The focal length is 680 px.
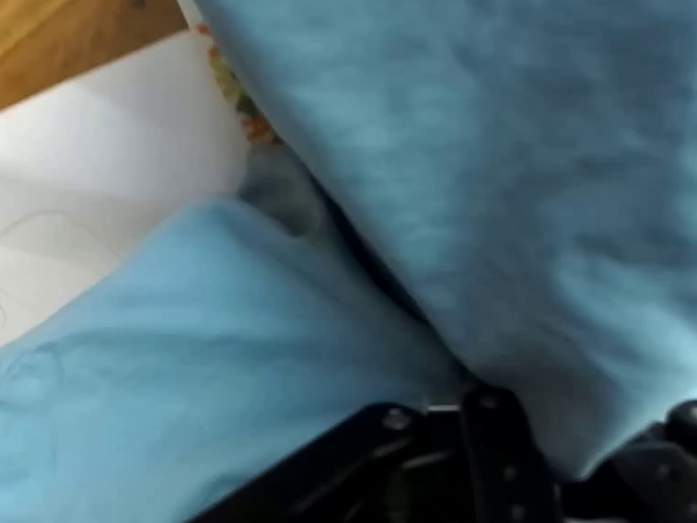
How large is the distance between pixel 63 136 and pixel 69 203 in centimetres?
3.1

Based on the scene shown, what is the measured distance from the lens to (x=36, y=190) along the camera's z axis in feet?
0.88

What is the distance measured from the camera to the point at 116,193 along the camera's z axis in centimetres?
27.3

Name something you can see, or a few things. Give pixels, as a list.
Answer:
- light blue towel (575, 181)

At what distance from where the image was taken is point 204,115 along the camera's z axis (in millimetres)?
253

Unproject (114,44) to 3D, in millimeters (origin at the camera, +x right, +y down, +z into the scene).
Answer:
(-78, -72, 234)

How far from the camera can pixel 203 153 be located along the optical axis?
26.4 centimetres

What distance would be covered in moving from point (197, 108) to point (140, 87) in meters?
0.02

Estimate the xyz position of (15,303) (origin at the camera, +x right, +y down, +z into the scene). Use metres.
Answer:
(-0.146, 0.019, 0.306)

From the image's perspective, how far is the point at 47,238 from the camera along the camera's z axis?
0.28 metres

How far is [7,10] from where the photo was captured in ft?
0.75

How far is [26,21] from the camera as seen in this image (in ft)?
0.75

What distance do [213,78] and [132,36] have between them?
29mm

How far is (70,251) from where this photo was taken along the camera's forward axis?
290mm
